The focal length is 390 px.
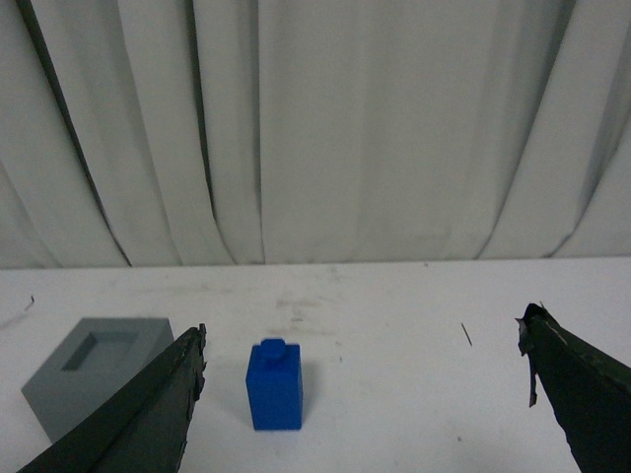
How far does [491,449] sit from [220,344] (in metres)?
0.31

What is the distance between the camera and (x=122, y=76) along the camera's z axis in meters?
0.45

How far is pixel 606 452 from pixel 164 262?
2.042ft

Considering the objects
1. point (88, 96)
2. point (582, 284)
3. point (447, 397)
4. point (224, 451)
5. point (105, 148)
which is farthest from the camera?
point (582, 284)

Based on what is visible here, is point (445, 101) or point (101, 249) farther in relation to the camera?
point (101, 249)

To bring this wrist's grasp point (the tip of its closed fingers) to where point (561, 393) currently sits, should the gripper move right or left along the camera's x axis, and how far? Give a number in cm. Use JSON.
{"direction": "right", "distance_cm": 4.7}

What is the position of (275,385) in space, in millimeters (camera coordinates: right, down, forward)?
(-35, 125, 339)

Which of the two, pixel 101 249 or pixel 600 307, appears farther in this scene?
pixel 101 249

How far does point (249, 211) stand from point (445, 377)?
332 mm

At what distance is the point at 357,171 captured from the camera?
530mm

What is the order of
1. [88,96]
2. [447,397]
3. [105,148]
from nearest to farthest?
[447,397], [88,96], [105,148]

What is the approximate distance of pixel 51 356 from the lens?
349 mm

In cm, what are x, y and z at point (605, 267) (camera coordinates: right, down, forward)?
(45.4, 4.1, 60.9)

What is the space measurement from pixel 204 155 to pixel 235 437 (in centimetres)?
34.0

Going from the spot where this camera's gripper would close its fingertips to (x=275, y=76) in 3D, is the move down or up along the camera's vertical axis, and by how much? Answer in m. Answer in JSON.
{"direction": "up", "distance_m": 0.214}

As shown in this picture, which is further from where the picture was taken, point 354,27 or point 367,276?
point 367,276

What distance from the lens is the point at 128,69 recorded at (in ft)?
1.48

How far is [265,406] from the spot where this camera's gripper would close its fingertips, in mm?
287

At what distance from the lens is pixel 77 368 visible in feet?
1.16

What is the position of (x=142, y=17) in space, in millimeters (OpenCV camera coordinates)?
(-183, -237, 410)

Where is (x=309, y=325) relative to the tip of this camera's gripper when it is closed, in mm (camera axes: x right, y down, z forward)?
(-17, 86, 403)

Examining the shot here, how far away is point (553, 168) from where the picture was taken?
0.52m

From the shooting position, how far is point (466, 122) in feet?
1.60

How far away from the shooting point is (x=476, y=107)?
0.48 meters

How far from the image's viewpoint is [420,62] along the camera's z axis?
0.45 m

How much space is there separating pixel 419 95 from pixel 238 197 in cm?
27.0

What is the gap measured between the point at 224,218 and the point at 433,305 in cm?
31.7
